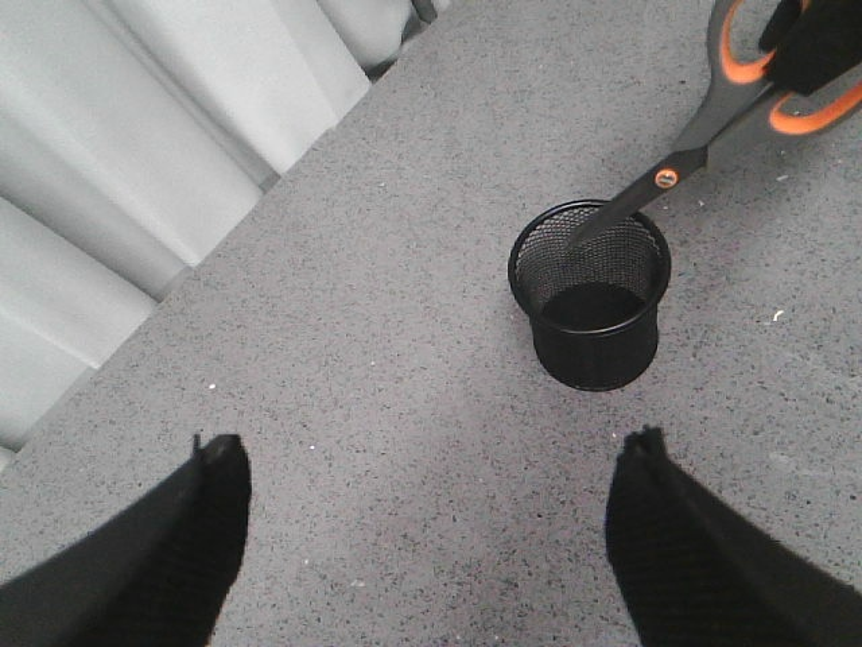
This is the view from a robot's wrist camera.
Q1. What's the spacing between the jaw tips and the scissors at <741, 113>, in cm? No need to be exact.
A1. 25

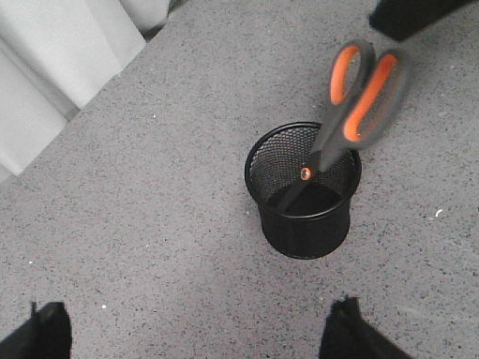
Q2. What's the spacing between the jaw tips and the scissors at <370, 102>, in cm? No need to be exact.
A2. 26

